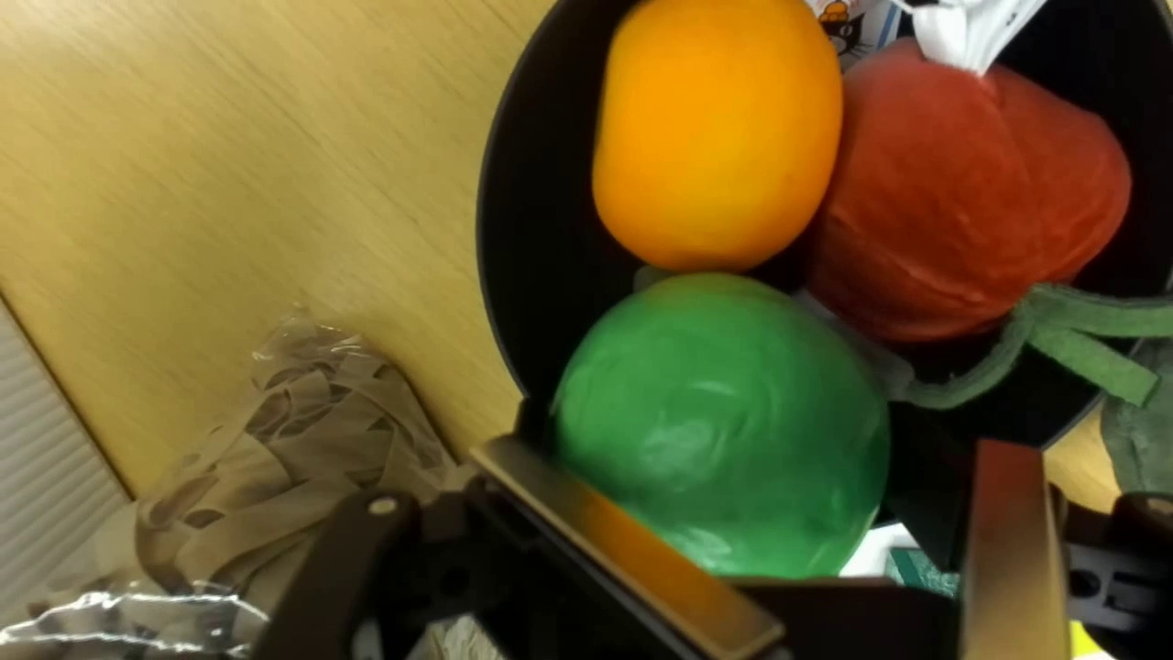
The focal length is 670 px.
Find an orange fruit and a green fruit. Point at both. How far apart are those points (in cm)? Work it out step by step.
Orange fruit: at (722, 85), depth ~ 14.3 cm
Green fruit: at (722, 409), depth ~ 12.4 cm
Gap across the image ~ 6.7 cm
Depth gap = 14.3 - 12.4 = 1.9 cm
Distance = sqrt(gap across the image**2 + depth gap**2) = sqrt(6.7**2 + 1.9**2) = 7.0 cm
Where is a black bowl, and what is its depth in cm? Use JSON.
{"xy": [1093, 47], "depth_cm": 16.0}
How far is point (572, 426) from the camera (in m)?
0.14
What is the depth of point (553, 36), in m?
0.16
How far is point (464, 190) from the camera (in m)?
0.23
